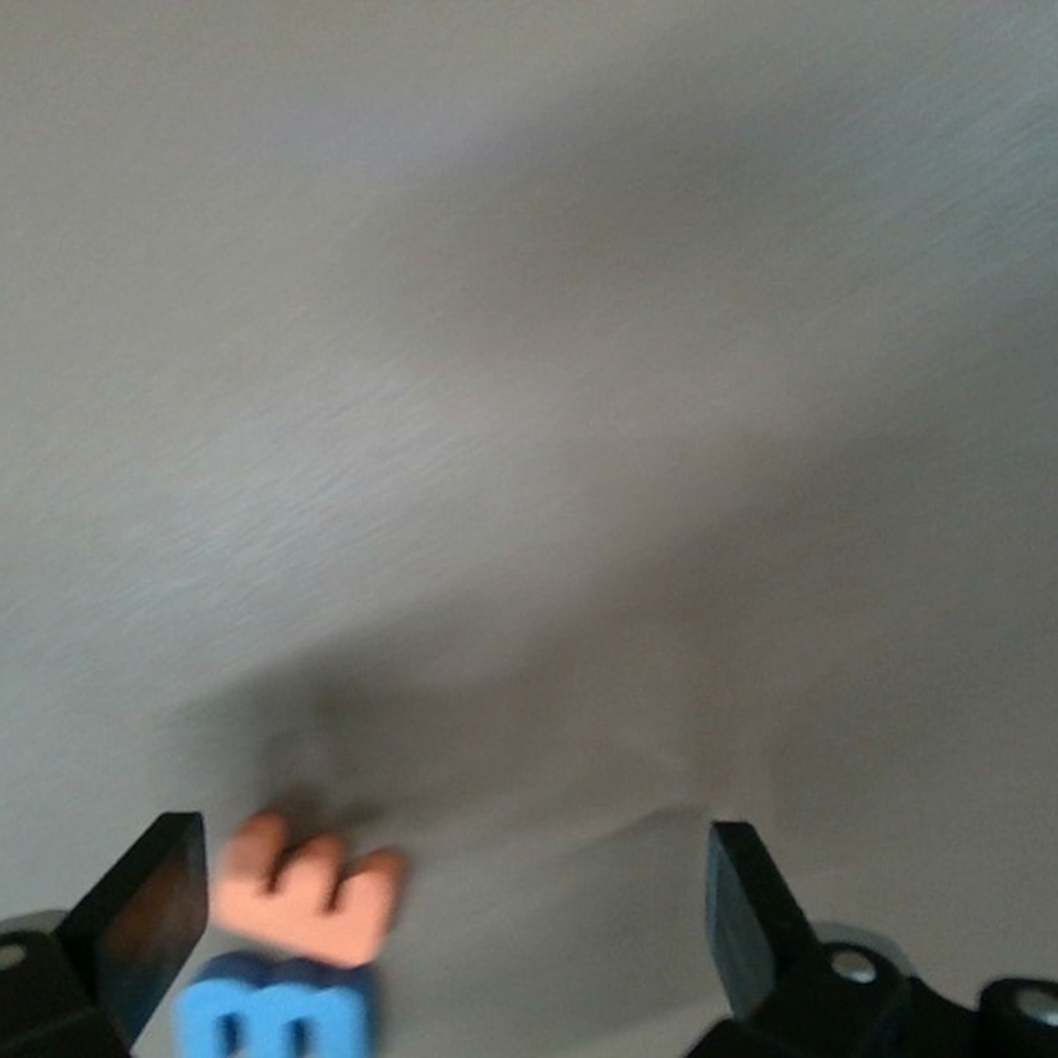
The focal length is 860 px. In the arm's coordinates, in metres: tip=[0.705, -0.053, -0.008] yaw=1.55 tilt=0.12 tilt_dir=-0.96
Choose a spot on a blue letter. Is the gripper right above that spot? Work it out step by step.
Blue letter: at (276, 1012)
Spot straight below the gripper: (457, 861)
Offset right in the image ≈ -0.035 m
Offset up in the image ≈ -0.029 m
Image right, in the arm's axes = (cos(yaw), sin(yaw)) = (cos(1.55), sin(1.55)) = (0.021, 1.000)
Image up, in the arm's axes = (-sin(yaw), cos(yaw)) = (-1.000, 0.021)
Move = offset right * image right + offset up * image up = -0.035 * (0.021, 1.000) + (-0.029) * (-1.000, 0.021) = (0.028, -0.036) m
New position = tip + move = (0.705, -0.053) + (0.028, -0.036) = (0.733, -0.089) m
Length of the move = sqrt(0.028^2 + (-0.036)^2) = 0.046 m
Lined up (within 0.02 m)? 0.046 >= 0.02, so no
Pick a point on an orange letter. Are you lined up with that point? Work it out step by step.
Orange letter: at (309, 887)
Spot straight below the gripper: (457, 861)
Offset right in the image ≈ -0.026 m
Offset up in the image ≈ -0.001 m
Image right, in the arm's axes = (cos(yaw), sin(yaw)) = (cos(1.55), sin(1.55)) = (0.021, 1.000)
Image up, in the arm's axes = (-sin(yaw), cos(yaw)) = (-1.000, 0.021)
Move = offset right * image right + offset up * image up = -0.026 * (0.021, 1.000) + (-0.001) * (-1.000, 0.021) = (0.000, -0.026) m
New position = tip + move = (0.705, -0.053) + (0.000, -0.026) = (0.705, -0.079) m
Length of the move = sqrt(0.000^2 + (-0.026)^2) = 0.026 m
Lined up (within 0.02 m)? 0.026 >= 0.02, so no
